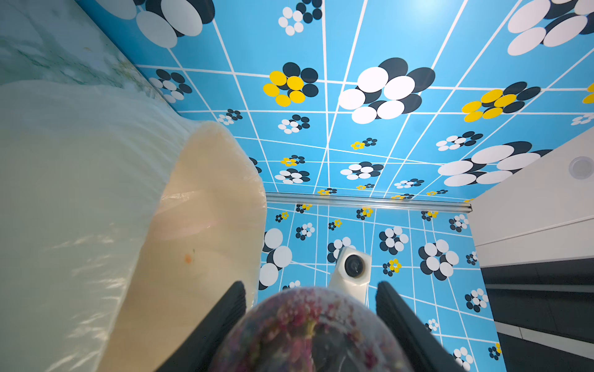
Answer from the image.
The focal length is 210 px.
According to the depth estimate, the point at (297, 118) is 49.9 cm from the camera.
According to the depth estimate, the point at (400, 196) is 85.0 cm from the camera.
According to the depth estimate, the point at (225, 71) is 40.3 cm from the camera.
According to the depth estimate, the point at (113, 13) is 32.6 cm from the camera.
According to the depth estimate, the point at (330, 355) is 6.8 cm from the camera.
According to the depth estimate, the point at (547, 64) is 33.9 cm from the camera.
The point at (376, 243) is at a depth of 84.0 cm.
